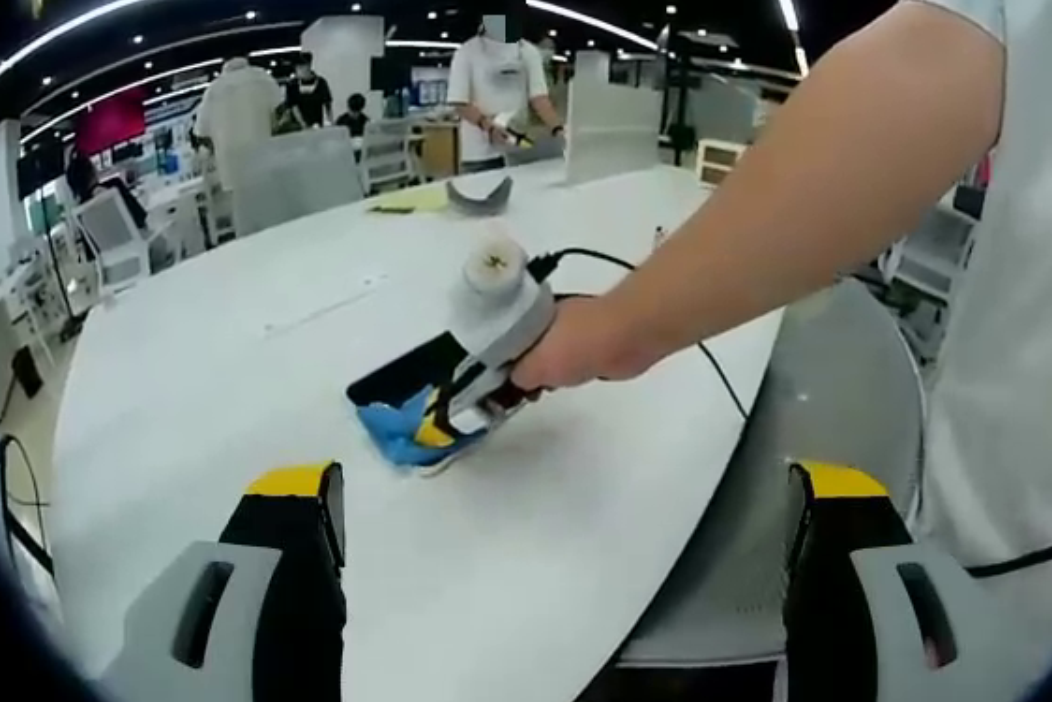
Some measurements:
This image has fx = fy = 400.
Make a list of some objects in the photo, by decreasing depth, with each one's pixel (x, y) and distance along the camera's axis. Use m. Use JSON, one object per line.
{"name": "white chair", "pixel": [386, 160], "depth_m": 2.940}
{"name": "white chair", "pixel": [715, 158], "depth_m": 1.433}
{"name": "white chair", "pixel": [590, 154], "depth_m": 1.382}
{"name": "yellow paper", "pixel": [427, 199], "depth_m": 1.130}
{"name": "gray curved object", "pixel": [493, 203], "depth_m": 1.005}
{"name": "white chair", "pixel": [277, 180], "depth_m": 0.952}
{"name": "blue cloth", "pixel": [392, 429], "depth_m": 0.330}

